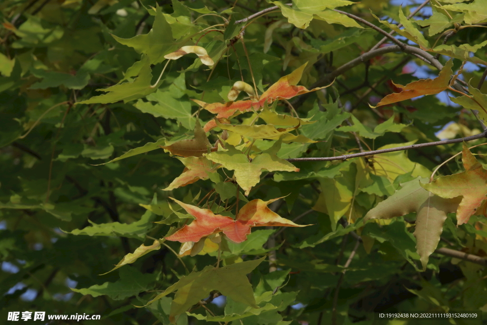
Report the longest visible dimension of the winged seed pod @ (x=191, y=50). Give it in centimeters. Roughly is fine. My estimate is 3cm.
How far off is the green maple leaf @ (x=265, y=132) from the orange maple leaf @ (x=228, y=223), in centimeters? Roughly is fine. That's roughly 6cm.
how far is it the leaf stem @ (x=249, y=65) to the winged seed pod @ (x=191, y=50)
Give it in centimeters. Roughly is fine. About 6cm apart.
Distance of the orange maple leaf @ (x=228, y=223) from the lens, in centimeters? Roughly is fine. About 38cm.
Estimate the physical length of the orange maple leaf @ (x=228, y=223) from the picture. Give it in centimeters. Roughly is fine. That's around 8cm.
